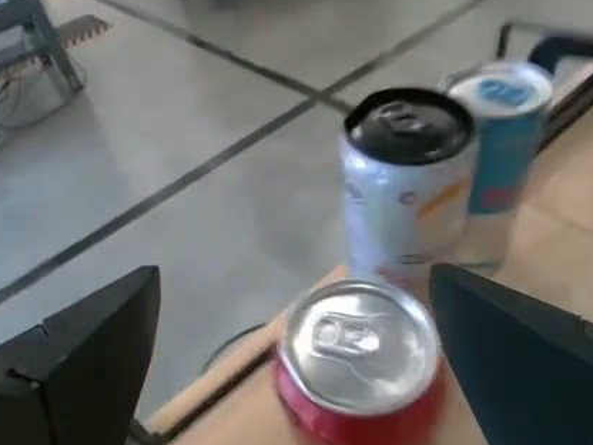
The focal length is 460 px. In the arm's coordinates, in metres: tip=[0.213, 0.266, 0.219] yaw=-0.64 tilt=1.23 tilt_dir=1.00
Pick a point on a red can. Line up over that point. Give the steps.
Red can: pixel (357, 375)
Going straight down, the gripper lands at: (325, 407)
Gap right in the picture ≈ 0.011 m
Gap up in the picture ≈ 0.010 m
Picture right, in the arm's axes = (cos(yaw), sin(yaw)) = (cos(-0.64), sin(-0.64)) = (0.802, -0.597)
Picture up, in the arm's axes = (-sin(yaw), cos(yaw)) = (0.597, 0.802)
Move = gap right × picture right + gap up × picture up = 0.011 × (0.802, -0.597) + 0.010 × (0.597, 0.802) = (0.015, 0.001) m
Goal = tip + move = (0.213, 0.266) + (0.015, 0.001) = (0.228, 0.267) m
Length of the move = √(0.015² + 0.001²) = 0.015 m
Already lined up (within 0.02 m)? 0.015 < 0.02, so yes
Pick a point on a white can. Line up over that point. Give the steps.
White can: pixel (406, 144)
Going straight down, the gripper lands at: (325, 407)
Gap right in the picture ≈ 0.047 m
Gap up in the picture ≈ 0.088 m
Picture right, in the arm's axes = (cos(yaw), sin(yaw)) = (cos(-0.64), sin(-0.64)) = (0.802, -0.597)
Picture up, in the arm's axes = (-sin(yaw), cos(yaw)) = (0.597, 0.802)
Move = gap right × picture right + gap up × picture up = 0.047 × (0.802, -0.597) + 0.088 × (0.597, 0.802) = (0.090, 0.043) m
Goal = tip + move = (0.213, 0.266) + (0.090, 0.043) = (0.303, 0.309) m
Length of the move = √(0.090² + 0.043²) = 0.100 m
Already lined up (within 0.02 m)? 0.100 ≥ 0.02, so no
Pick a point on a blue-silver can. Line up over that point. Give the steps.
Blue-silver can: pixel (502, 89)
Going straight down, the gripper lands at: (325, 407)
Gap right in the picture ≈ 0.109 m
Gap up in the picture ≈ 0.147 m
Picture right, in the arm's axes = (cos(yaw), sin(yaw)) = (cos(-0.64), sin(-0.64)) = (0.802, -0.597)
Picture up, in the arm's axes = (-sin(yaw), cos(yaw)) = (0.597, 0.802)
Move = gap right × picture right + gap up × picture up = 0.109 × (0.802, -0.597) + 0.147 × (0.597, 0.802) = (0.175, 0.053) m
Goal = tip + move = (0.213, 0.266) + (0.175, 0.053) = (0.388, 0.319) m
Length of the move = √(0.175² + 0.053²) = 0.183 m
Already lined up (within 0.02 m)? 0.183 ≥ 0.02, so no
